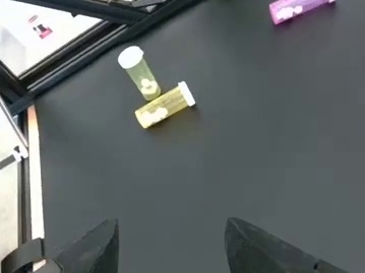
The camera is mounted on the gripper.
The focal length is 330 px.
**Question:** Estimate how much forward motion is left before the fingertips draw even with the yellow bottle @ column 164, row 103. (in centimetres) Tell me briefly.
**Answer:** That'd be 26.3 centimeters.

